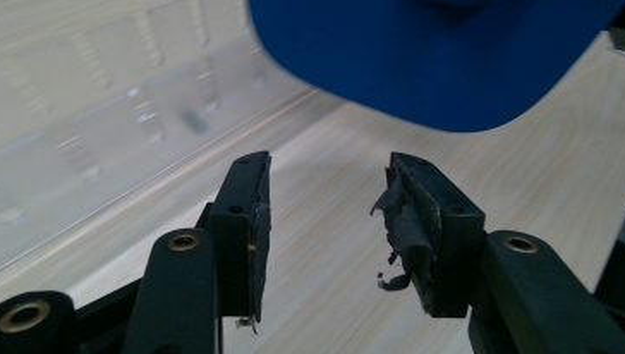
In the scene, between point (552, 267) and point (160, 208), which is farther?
point (160, 208)

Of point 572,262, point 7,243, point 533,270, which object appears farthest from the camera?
point 572,262

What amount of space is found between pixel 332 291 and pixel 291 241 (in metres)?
0.036

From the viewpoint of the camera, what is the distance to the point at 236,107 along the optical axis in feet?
0.806

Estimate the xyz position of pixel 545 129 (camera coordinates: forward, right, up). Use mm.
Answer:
(289, 178, 36)

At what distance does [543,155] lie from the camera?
0.272m

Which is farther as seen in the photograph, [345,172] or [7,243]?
[345,172]

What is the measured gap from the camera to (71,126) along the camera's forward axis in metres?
0.165

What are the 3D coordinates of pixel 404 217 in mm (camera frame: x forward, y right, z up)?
(94, 23, -10)

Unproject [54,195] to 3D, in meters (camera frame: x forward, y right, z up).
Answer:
(0.181, -0.129, -0.009)

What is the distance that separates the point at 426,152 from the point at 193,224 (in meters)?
0.163

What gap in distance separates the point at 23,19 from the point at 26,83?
188mm

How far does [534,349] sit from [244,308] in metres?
0.053

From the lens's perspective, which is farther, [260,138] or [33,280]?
[260,138]

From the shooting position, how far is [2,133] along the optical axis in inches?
8.12

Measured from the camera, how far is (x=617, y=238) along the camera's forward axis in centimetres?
23.9

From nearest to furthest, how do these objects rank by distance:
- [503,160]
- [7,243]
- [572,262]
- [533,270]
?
[533,270] → [7,243] → [572,262] → [503,160]

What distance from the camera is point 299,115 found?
27.6 centimetres

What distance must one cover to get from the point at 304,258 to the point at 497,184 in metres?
0.140

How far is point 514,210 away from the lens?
0.786ft

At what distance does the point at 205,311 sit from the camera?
56mm

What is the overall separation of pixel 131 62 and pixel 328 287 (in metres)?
0.191

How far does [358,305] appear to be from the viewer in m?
0.194
